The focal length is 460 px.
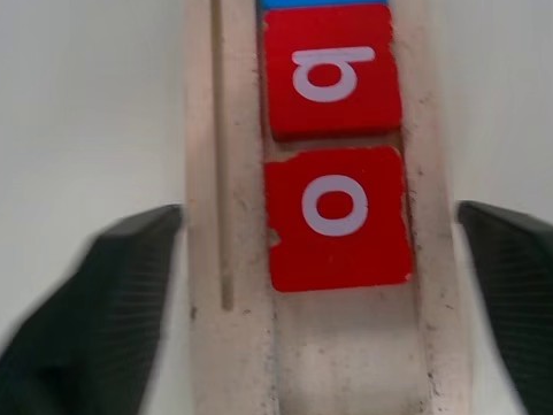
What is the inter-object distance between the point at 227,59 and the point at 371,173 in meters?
0.04

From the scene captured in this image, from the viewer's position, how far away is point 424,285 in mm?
98

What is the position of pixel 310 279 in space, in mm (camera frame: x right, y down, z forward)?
(7, 15, 93)

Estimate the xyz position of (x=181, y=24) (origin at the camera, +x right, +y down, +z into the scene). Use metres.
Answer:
(-0.026, -0.050, 0.122)

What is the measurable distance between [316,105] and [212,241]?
0.123ft

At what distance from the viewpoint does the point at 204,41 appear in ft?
0.35

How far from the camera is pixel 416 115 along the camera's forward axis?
10.1cm

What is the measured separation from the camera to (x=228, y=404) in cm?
9.7

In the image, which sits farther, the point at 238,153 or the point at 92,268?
the point at 238,153

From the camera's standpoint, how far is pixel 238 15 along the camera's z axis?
4.26 inches

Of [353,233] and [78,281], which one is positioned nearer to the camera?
[78,281]

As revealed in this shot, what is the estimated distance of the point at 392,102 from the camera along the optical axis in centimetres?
9.8

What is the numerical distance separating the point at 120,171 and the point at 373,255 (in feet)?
0.22

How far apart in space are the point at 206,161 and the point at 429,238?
0.172 ft

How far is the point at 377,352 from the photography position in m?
0.10

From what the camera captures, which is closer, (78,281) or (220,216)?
(78,281)

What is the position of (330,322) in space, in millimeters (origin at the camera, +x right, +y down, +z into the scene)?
(12, 25, 99)

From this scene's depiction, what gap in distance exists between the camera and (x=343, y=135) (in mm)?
100

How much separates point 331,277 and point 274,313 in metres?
0.02

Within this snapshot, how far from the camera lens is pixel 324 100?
0.10 m

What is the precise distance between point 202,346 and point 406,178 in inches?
2.24
